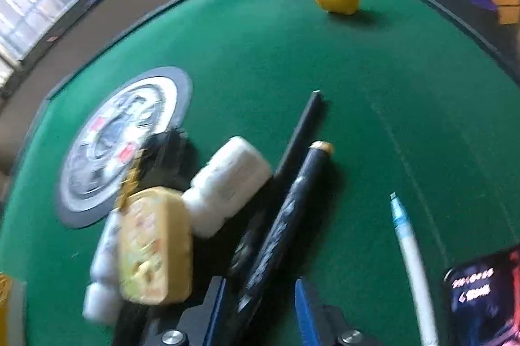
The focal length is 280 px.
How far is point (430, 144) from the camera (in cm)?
14.4
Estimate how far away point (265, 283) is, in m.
0.141
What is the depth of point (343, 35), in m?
0.213
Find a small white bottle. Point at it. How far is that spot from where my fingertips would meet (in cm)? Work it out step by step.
Where the fingertips would meet: pixel (264, 287), depth ≈ 12.9 cm
Small white bottle: pixel (236, 172), depth ≈ 15.3 cm
Forward = object depth - fingertip depth = 15.3 - 12.9 = 2.4 cm
Right of the fingertips ≈ -1.5 cm
Down from the fingertips ≈ -5.8 cm
Straight-line distance = √(forward² + right² + down²) = √(2.4² + (-1.5)² + (-5.8)²) = 6.5 cm
